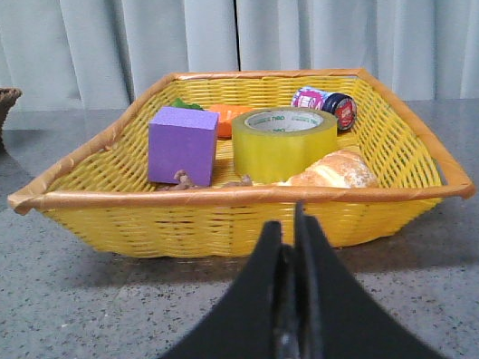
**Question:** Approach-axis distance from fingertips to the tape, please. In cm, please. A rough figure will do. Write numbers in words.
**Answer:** twenty-eight centimetres

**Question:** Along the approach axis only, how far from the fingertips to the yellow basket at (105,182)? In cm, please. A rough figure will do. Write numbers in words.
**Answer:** twenty-three centimetres

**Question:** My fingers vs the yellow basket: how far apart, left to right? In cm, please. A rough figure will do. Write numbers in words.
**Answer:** left fifteen centimetres

